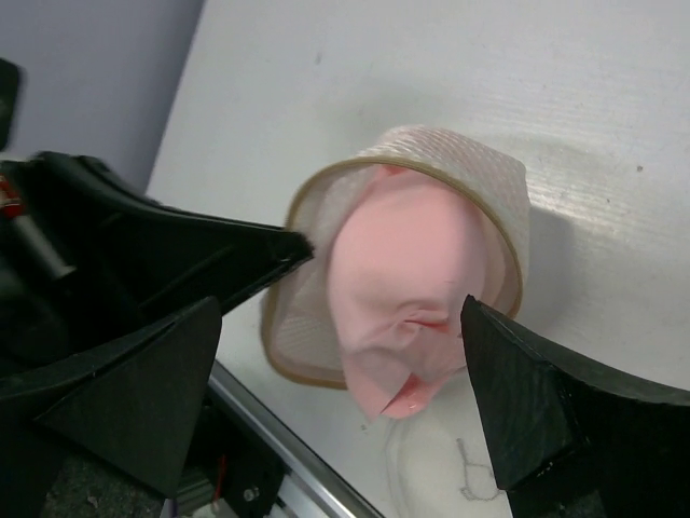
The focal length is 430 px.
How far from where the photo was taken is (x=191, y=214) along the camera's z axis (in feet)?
0.65

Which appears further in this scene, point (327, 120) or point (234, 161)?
point (234, 161)

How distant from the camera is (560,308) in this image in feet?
0.83

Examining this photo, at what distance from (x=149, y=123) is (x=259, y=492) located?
460 mm

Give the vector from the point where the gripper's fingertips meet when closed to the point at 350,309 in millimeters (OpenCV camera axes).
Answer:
(4, 5, 41)

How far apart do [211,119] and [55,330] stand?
1.184ft

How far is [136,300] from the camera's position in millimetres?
183

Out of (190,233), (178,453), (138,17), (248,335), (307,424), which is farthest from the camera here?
(138,17)

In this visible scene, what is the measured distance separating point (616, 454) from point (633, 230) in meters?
0.21

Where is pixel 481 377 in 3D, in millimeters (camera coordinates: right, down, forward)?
(38, 36, 126)

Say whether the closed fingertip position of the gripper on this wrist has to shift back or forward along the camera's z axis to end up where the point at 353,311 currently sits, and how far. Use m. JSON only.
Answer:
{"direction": "forward", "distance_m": 0.040}

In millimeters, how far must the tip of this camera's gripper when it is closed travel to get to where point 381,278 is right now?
35

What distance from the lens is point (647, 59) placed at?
23.8cm

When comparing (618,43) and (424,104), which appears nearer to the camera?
(618,43)

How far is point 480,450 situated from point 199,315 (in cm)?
21.7

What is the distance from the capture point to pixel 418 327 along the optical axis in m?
0.16

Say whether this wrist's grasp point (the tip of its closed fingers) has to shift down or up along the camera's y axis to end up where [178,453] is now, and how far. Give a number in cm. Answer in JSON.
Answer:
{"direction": "down", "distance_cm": 3.6}

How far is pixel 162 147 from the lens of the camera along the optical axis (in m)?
0.53

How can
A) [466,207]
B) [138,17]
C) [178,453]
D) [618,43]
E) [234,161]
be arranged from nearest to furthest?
1. [178,453]
2. [466,207]
3. [618,43]
4. [234,161]
5. [138,17]

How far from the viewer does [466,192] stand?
16.6cm

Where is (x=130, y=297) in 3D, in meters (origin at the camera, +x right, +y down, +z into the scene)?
(-0.096, 0.017, 0.181)

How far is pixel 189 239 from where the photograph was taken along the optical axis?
0.633ft

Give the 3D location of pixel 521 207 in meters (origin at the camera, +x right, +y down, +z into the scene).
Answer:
(0.077, -0.023, 0.195)

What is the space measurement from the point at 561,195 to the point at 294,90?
262 millimetres

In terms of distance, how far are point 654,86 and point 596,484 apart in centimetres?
24.9

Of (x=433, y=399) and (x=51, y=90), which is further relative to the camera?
(x=51, y=90)

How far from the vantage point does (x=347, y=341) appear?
192 millimetres
